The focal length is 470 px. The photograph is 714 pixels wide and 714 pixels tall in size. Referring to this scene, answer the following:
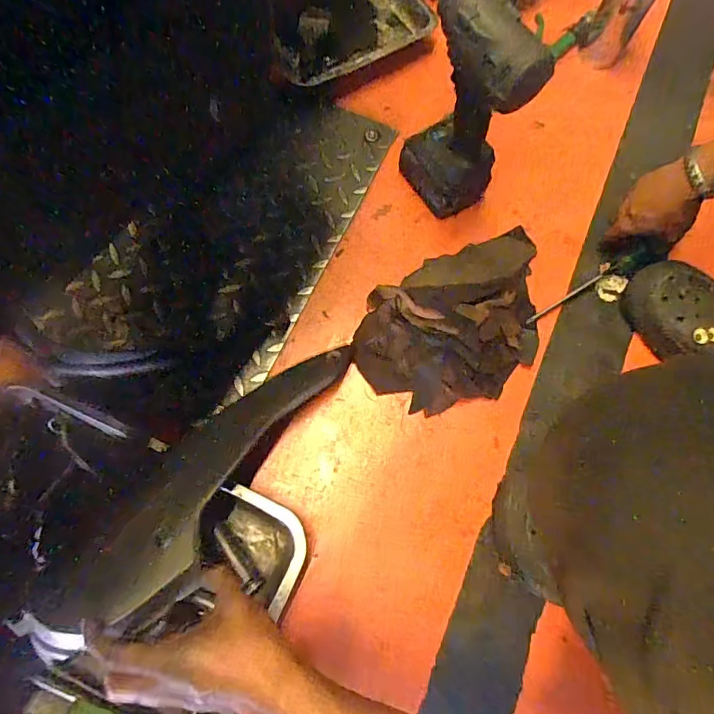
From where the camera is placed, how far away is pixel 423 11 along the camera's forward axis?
73.9cm

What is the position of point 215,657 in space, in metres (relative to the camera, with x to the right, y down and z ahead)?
(-0.104, 0.222, 0.351)

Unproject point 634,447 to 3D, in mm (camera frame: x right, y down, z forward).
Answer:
(308, 101, 526)

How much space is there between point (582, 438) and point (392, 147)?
46.3 cm

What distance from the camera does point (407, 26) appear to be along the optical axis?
74.9 centimetres

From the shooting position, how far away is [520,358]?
0.582m

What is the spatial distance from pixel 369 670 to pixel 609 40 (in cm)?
89.1

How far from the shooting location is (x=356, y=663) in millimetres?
474

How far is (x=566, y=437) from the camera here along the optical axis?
555 millimetres

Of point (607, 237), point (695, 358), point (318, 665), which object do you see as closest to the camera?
point (318, 665)

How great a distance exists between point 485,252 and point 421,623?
442 millimetres

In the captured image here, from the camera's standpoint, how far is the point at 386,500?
543mm

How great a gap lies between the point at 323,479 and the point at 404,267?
0.947 feet

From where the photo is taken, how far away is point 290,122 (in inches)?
25.56

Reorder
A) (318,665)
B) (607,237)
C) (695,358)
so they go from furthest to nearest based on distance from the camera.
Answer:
(607,237) > (695,358) > (318,665)

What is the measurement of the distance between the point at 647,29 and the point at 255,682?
0.937m

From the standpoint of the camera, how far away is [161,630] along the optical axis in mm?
394

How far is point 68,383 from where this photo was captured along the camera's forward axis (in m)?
0.522

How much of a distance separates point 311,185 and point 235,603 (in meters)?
0.504

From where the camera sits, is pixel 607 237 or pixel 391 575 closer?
pixel 391 575

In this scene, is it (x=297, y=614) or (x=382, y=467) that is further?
(x=382, y=467)

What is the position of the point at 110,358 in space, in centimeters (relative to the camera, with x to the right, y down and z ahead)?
(-26.2, 0.2, 50.5)

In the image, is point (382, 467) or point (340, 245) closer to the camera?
point (382, 467)
